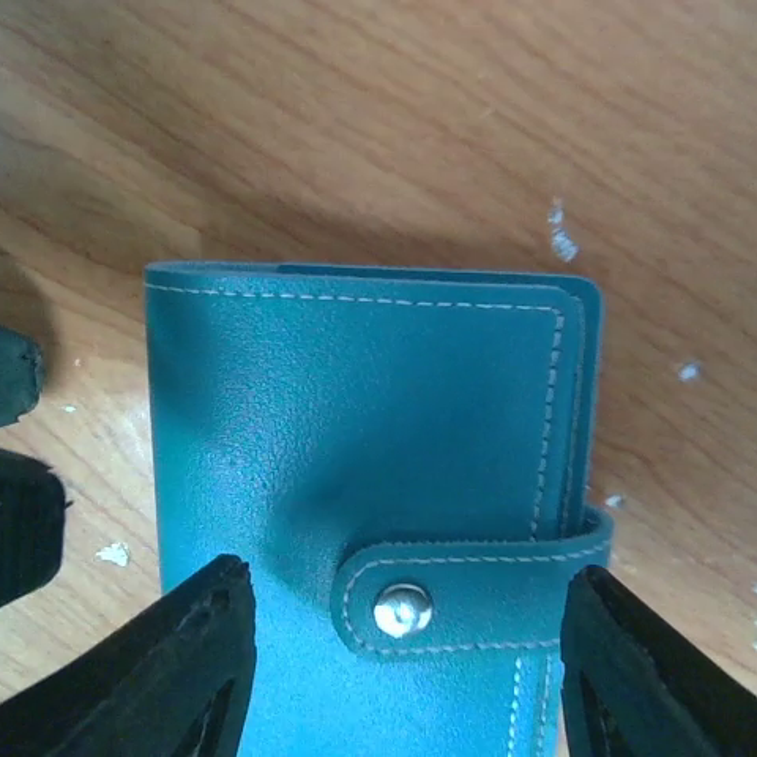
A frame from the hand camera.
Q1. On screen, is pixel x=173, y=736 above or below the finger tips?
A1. Below

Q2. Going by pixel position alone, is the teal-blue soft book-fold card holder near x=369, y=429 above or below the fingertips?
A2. Above

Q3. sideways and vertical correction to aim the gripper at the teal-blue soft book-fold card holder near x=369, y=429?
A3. Left: 0.7 cm; up: 2.0 cm

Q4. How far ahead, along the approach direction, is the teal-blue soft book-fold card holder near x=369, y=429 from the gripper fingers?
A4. 1.3 cm

